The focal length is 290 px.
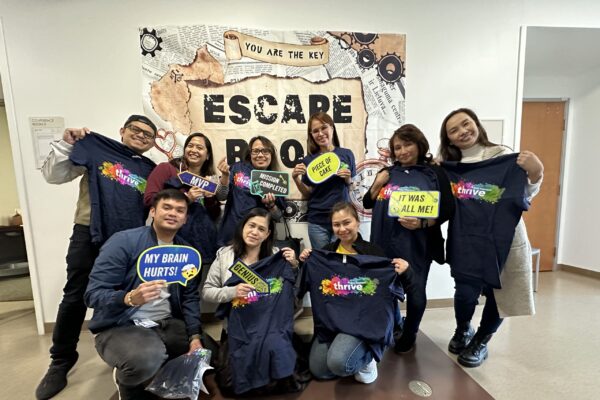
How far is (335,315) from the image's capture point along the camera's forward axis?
167 cm

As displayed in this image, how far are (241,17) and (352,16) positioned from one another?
918 millimetres

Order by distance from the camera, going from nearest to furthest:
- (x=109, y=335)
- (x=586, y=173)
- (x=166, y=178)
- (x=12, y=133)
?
(x=109, y=335) < (x=166, y=178) < (x=12, y=133) < (x=586, y=173)

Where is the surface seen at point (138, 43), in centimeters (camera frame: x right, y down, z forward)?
(-127, -123, 226)

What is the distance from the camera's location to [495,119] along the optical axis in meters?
2.61

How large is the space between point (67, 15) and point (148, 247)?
2065mm

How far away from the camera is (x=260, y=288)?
1.60 m

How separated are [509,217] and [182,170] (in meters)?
2.07

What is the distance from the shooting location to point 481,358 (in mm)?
1907

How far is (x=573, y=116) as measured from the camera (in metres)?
3.52

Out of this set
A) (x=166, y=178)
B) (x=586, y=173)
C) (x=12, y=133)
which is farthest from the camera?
(x=586, y=173)

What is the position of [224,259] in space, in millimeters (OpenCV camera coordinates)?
(-459, 362, 1753)

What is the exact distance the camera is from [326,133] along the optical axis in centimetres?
204

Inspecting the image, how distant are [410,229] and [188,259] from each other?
1.31 metres

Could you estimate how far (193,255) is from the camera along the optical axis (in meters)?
1.50

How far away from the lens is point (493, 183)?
170 centimetres

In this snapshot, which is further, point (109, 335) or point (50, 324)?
point (50, 324)

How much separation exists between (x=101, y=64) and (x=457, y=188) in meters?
2.76

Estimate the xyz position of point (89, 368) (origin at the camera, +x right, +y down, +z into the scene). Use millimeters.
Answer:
(-1415, 1133, 1938)

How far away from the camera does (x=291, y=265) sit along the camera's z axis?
1714 mm

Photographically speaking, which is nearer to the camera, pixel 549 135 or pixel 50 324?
pixel 50 324

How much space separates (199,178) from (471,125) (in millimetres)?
1702

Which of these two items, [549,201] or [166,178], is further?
[549,201]
